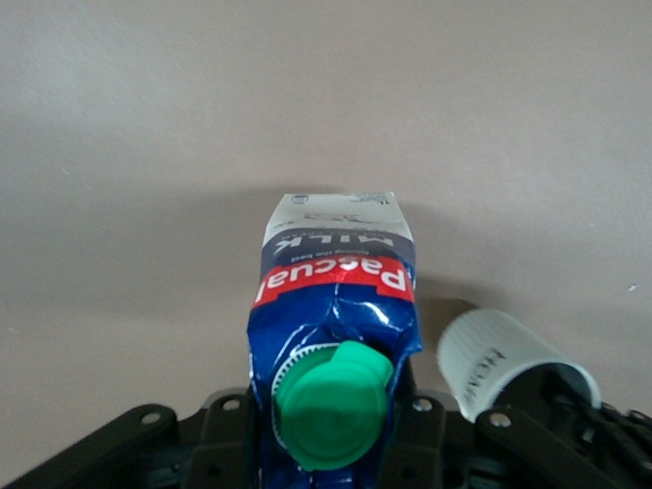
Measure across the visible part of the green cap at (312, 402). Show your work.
Real size ≈ 2.9 cm
Edges: (274, 397), (385, 414)
Size in the image = sqrt((385 - 274)^2 + (414 - 397)^2) = 112 px
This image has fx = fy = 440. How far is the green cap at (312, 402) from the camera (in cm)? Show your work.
Distance from the camera = focal length * real size / size in the image = 440 * 2.9 / 112 = 11.4 cm
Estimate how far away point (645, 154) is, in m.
0.39
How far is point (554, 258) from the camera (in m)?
0.39
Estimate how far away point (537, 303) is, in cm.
39.6
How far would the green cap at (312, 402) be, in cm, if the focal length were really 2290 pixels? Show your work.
Distance from the camera = focal length * real size / size in the image = 2290 * 2.9 / 112 = 59.3 cm
